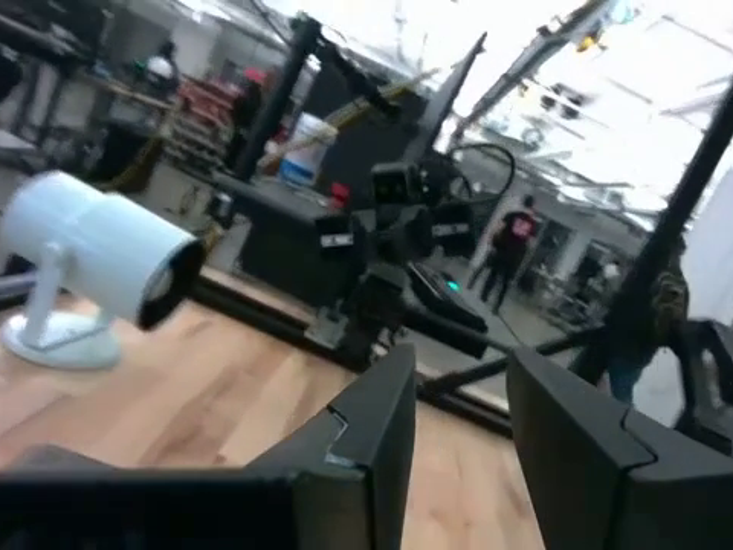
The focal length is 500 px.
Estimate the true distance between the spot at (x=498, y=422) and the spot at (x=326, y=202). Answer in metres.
The real-world distance between the spot at (x=498, y=422) and the spot at (x=326, y=202) is approximately 0.667 m.
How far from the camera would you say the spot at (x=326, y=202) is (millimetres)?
The spot at (x=326, y=202) is at a depth of 1216 mm.
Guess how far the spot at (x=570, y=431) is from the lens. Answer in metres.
Looking through the camera, the spot at (x=570, y=431) is about 0.070 m away.
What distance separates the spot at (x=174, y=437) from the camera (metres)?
In this image, the depth of the spot at (x=174, y=437) is roughly 0.472 m.
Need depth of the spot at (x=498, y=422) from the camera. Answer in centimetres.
The estimated depth of the spot at (x=498, y=422) from the camera is 80.6 cm.
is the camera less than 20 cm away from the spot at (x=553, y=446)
yes
